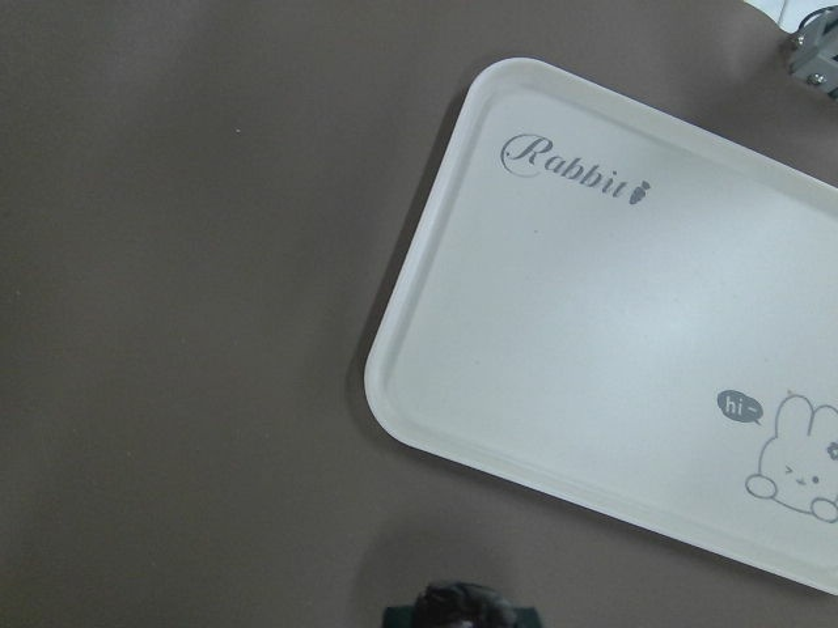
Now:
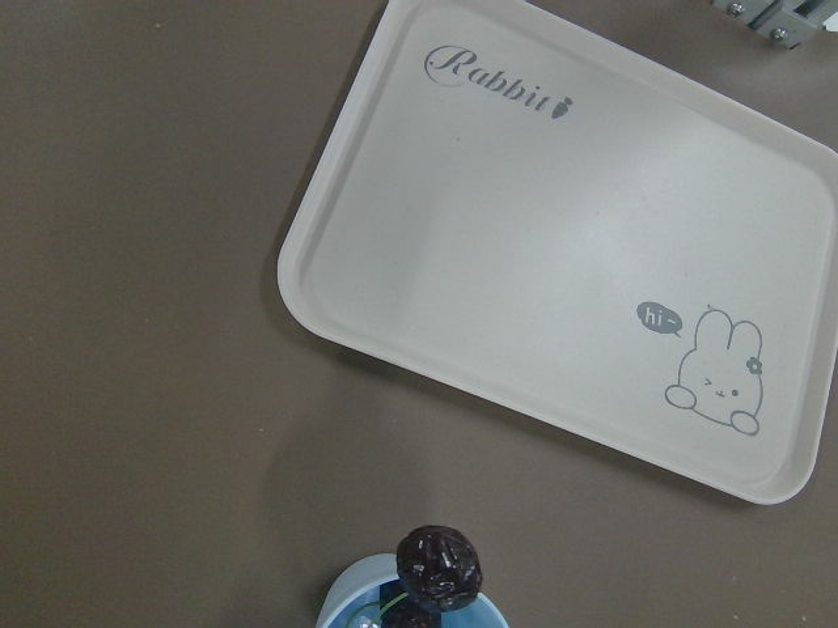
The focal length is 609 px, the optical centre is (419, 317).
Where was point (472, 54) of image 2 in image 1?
[548, 142]
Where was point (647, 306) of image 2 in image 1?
[727, 395]
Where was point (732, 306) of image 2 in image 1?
[813, 391]
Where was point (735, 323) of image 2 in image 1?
[815, 408]
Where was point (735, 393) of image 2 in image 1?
[816, 480]
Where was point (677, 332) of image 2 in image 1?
[758, 420]
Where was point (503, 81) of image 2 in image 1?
[580, 168]
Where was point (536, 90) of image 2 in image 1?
[613, 176]
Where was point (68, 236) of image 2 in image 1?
[162, 348]
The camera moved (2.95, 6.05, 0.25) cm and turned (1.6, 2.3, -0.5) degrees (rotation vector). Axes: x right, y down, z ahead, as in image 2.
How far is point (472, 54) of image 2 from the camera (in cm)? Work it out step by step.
Same point in image 1: (548, 142)
Lens distortion: small
Corrected for the turn = (548, 142) rotated by (-1.6, -2.3, 0.5) degrees = (523, 163)
Disparity in y = 163 - 54 = 109 px
Pixels from centre = 163 - 317 = -154 px
Depth = (focal length × move down - pixels from centre × move ahead) / disparity = (609 × 6.05 - (-154) × 0.25) / 109 = (3684.45 - (-38.5)) / 109 = 3722.95 / 109 = 34.2 cm
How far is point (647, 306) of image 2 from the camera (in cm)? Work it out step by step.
Same point in image 1: (727, 395)
Lens distortion: small
Corrected for the turn = (727, 395) rotated by (-1.6, -2.3, 0.5) degrees = (697, 413)
Disparity in y = 413 - 306 = 107 px
Pixels from centre = 413 - 317 = 96 px
Depth = (focal length × move down - pixels from centre × move ahead) / disparity = (609 × 6.05 - 96 × 0.25) / 107 = (3684.45 - 24) / 107 = 3660.45 / 107 = 34.2 cm
